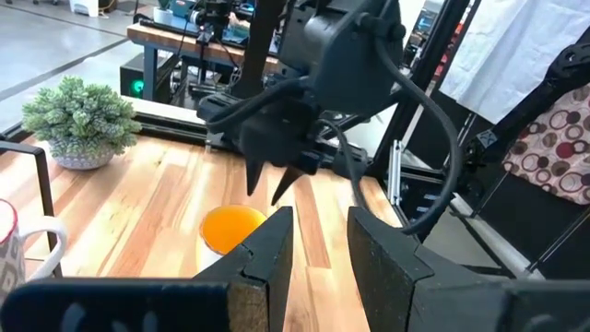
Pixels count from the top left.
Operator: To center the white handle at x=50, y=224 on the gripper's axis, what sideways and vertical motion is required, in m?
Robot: You'd move 0.207 metres to the left and 0.067 metres down.
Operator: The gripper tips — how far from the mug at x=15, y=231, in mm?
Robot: The mug at x=15, y=231 is 240 millimetres away.
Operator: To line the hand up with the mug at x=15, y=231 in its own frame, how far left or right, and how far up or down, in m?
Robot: Aligning the claw with the mug at x=15, y=231 in the end effector's frame takes 0.215 metres to the left and 0.061 metres down.
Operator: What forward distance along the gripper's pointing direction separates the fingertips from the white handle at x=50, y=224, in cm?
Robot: That'd be 10.8 centimetres.
